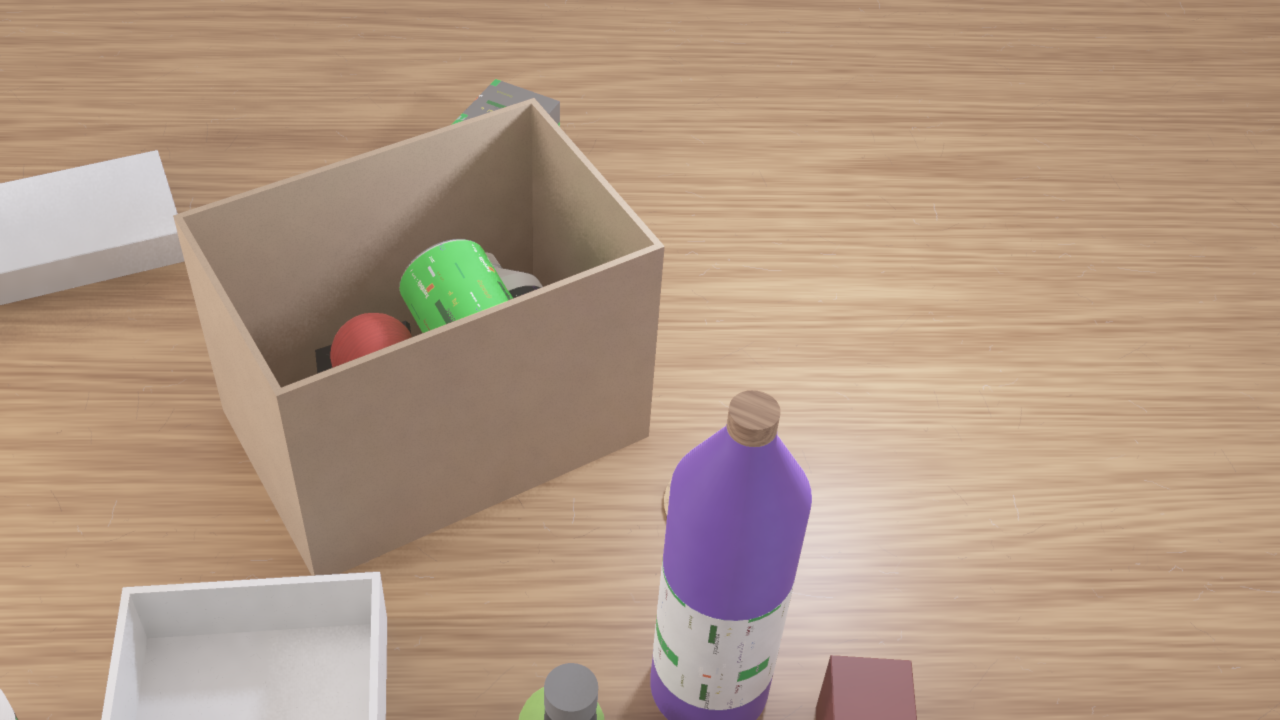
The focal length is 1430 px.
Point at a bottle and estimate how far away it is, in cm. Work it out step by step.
Location: (728, 567)
Endpoints: (664, 549), (797, 564)
Apparent span = sqrt((797 - 664)^2 + (564 - 549)^2) = 134 px
Real span: about 8.4 cm
Depth = focal length * real span / apparent span = 1430 * 8.4 / 134 = 89.6 cm
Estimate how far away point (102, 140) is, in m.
1.44
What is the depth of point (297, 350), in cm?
120.0
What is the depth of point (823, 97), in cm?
154.2
